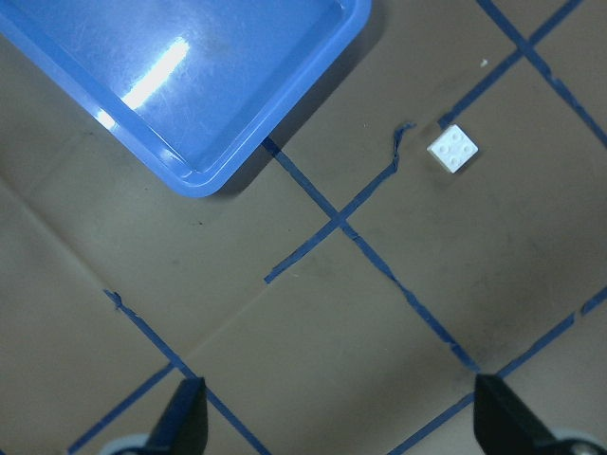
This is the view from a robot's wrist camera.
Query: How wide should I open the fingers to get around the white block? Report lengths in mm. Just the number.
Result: 33
